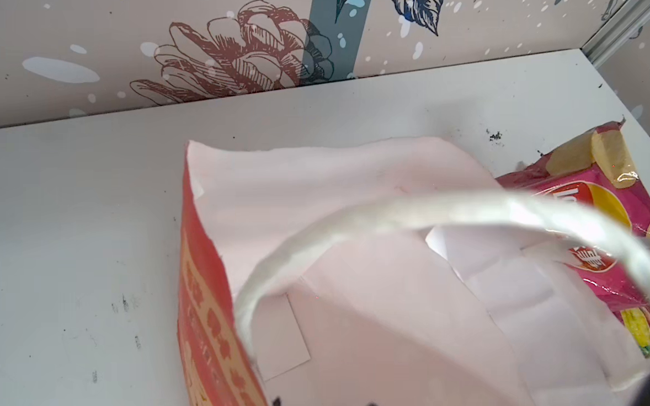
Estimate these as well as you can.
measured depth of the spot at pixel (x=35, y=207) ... 369 millimetres
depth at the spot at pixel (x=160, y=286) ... 365 millimetres
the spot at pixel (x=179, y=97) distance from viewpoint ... 481 millimetres
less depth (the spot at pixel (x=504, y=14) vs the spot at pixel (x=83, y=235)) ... the spot at pixel (x=83, y=235)
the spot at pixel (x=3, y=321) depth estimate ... 320 millimetres
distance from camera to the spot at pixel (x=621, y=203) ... 365 millimetres
